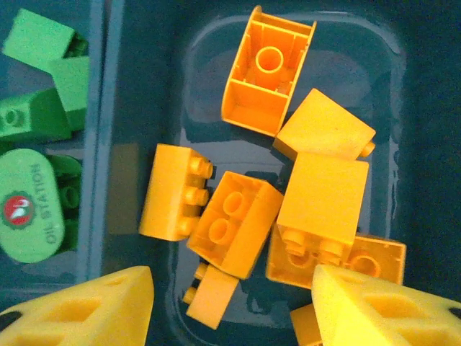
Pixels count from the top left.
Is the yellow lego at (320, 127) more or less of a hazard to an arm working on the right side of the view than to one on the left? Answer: more
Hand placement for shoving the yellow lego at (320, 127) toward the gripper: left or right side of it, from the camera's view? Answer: right
